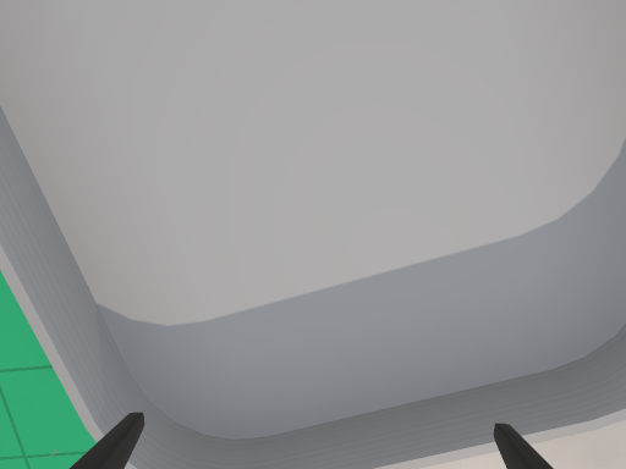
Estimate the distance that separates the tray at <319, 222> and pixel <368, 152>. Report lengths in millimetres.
28
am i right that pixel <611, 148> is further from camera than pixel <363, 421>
No.
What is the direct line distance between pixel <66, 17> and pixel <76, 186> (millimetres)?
51
